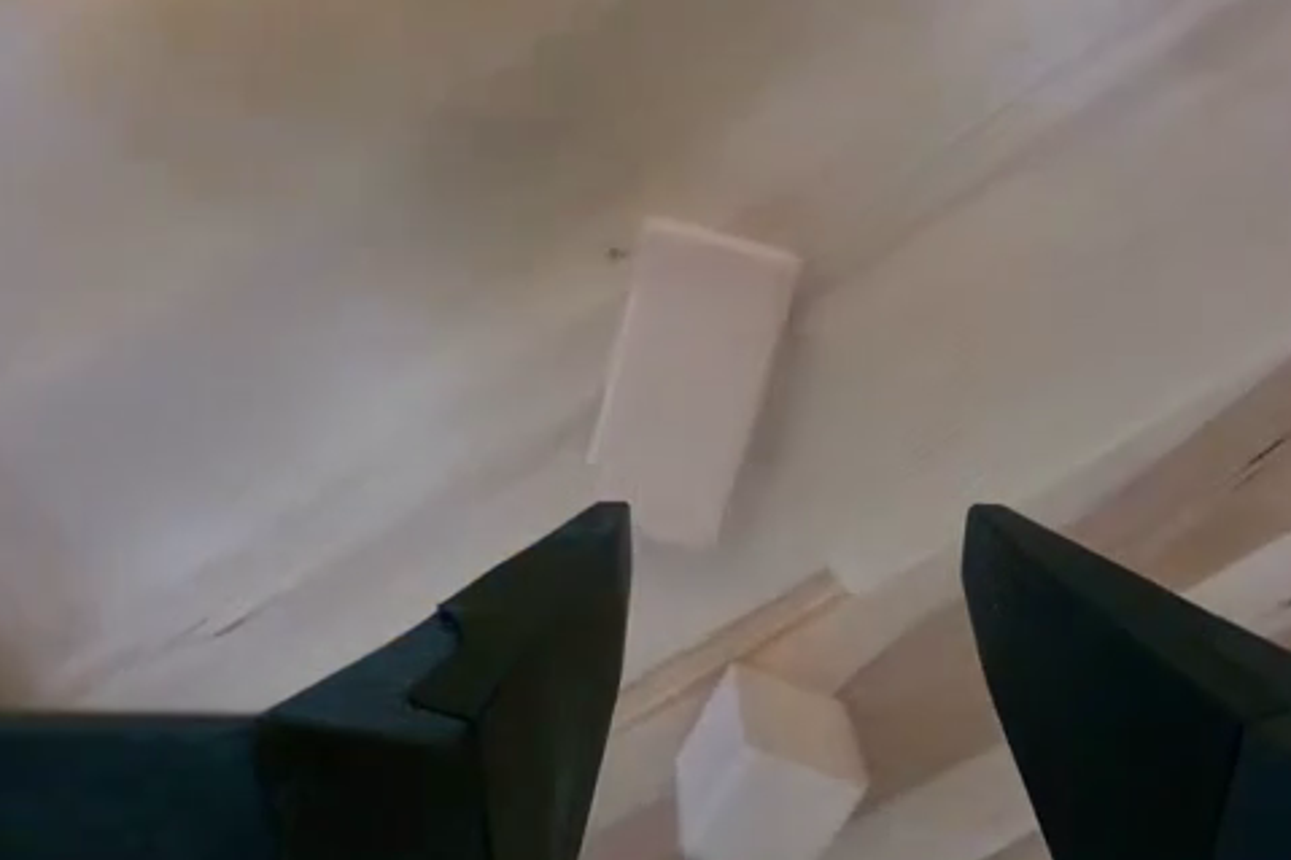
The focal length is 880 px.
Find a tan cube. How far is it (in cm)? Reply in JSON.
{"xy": [769, 758], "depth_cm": 17.5}
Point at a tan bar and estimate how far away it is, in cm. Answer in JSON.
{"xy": [694, 381], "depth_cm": 17.5}
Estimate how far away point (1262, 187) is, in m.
0.17
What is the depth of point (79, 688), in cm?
18.6
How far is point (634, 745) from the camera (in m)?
0.20
